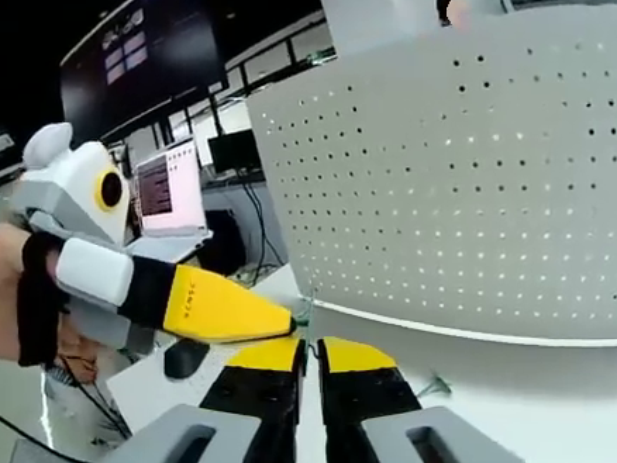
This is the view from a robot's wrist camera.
Distance of pixel [272, 40] from the lens? Round it.
approx. 145 inches
How far would I have to move to get from the laptop at pixel [168, 193] to the pegboard at pixel [514, 176] in a straight line? Round it.
approx. 30 inches
What's the distance to the dark screen at pixel [141, 49] from the camera position? Round it.
approx. 20 inches
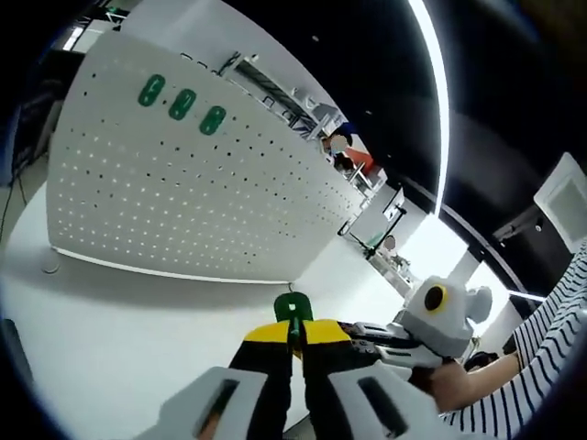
Distance of pixel [319, 346] from the lens? Round it.
approx. 3 inches
How far would I have to move to get from the white perforated mounting plate at pixel [183, 192] to the green hook at pixel [293, 308] in a straight line? Round it.
approx. 10 inches
What's the distance to pixel [215, 118] from the camera position? Round it.
approx. 9 inches
